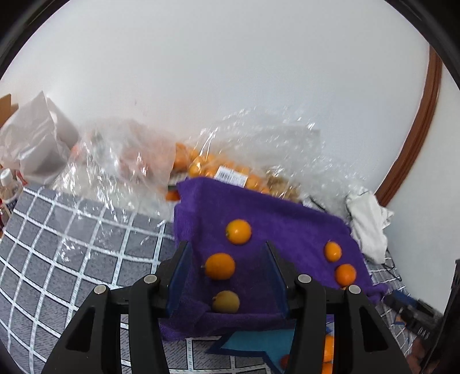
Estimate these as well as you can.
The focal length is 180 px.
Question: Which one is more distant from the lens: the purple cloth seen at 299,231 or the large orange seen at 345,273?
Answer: The purple cloth.

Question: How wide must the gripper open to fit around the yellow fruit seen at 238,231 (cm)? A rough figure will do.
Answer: 3 cm.

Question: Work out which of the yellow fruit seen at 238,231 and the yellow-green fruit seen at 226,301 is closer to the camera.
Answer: The yellow-green fruit.

